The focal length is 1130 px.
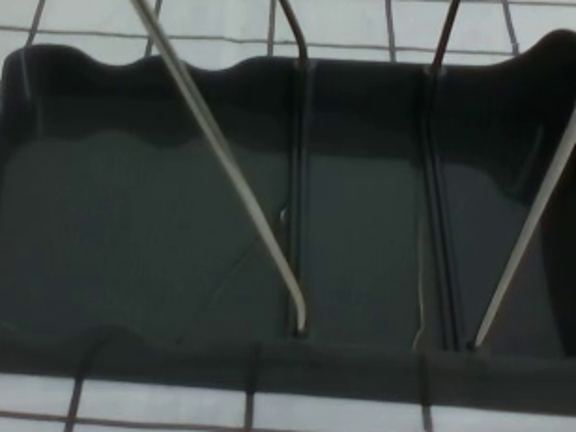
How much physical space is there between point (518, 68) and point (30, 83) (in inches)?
7.05

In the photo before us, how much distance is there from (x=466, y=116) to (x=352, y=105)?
0.04m

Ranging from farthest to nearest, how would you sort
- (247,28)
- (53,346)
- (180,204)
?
1. (247,28)
2. (180,204)
3. (53,346)

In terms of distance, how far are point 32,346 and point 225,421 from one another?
59mm

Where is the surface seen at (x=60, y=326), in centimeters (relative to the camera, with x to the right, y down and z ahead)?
(-7.0, 3.4, 34.4)

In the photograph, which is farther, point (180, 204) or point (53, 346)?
point (180, 204)

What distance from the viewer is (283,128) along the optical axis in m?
0.43

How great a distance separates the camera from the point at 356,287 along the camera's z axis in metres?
0.37

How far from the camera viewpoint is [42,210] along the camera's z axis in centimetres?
38.3

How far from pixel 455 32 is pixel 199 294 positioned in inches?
7.72

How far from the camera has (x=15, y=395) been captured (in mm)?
320

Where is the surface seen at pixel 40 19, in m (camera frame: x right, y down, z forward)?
(-0.105, -0.084, 0.479)

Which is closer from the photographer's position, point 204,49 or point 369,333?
point 369,333

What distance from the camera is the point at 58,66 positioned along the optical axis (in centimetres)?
41.9

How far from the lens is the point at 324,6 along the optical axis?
503 mm

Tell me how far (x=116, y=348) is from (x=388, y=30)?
0.23 metres

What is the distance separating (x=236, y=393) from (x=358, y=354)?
0.04 meters

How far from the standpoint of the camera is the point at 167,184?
0.40 metres

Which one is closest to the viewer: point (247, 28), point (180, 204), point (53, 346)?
point (53, 346)

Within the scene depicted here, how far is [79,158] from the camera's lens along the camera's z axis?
0.41 metres

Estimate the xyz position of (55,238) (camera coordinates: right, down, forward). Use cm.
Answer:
(-7.8, 0.7, 37.3)

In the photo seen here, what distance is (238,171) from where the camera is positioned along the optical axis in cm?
38.5

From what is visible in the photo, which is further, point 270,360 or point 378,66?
point 378,66
